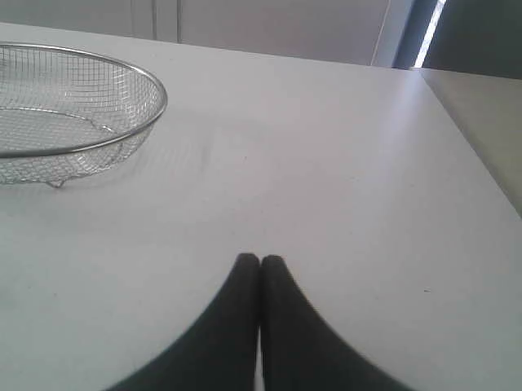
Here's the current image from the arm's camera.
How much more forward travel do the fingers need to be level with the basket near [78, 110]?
0.385 metres from the fingertips.

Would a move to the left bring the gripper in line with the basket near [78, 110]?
Yep

